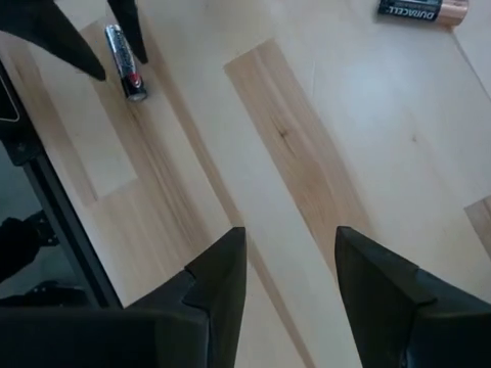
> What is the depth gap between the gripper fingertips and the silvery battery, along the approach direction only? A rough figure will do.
14 centimeters
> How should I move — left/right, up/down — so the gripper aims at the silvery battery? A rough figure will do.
left 10 centimeters, up 6 centimeters
